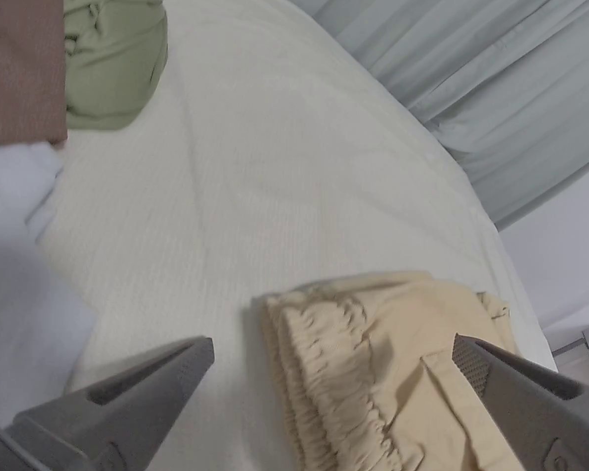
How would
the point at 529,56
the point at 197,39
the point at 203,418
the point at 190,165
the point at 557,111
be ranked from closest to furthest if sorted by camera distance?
the point at 203,418
the point at 190,165
the point at 197,39
the point at 529,56
the point at 557,111

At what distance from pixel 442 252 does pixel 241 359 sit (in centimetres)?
29.2

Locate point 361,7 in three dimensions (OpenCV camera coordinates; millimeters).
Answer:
(235, -875, 745)

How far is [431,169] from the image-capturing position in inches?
22.32

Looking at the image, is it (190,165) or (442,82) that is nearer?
(190,165)

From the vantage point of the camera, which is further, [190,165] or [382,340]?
[190,165]

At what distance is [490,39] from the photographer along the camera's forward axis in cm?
74.4

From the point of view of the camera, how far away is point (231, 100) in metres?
0.187

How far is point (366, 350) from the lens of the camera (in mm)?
99

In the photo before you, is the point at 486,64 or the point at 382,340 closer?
the point at 382,340

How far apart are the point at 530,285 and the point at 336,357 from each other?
2.258 meters

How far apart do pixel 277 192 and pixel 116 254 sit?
0.336 ft

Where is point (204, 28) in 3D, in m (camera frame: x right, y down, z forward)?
(-0.103, -0.216, 0.219)

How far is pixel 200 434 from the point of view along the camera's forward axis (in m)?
0.079

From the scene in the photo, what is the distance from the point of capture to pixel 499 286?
0.413 metres

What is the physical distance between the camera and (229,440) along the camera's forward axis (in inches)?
3.27

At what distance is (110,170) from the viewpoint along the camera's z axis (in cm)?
10.6

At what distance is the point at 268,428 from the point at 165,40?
0.246 m

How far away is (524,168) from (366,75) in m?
1.350

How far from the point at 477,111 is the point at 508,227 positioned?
1165mm

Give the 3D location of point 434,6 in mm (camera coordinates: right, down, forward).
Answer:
(528, -904, 687)

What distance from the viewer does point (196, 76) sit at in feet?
0.572

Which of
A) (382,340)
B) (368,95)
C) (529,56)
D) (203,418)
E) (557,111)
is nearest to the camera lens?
(203,418)
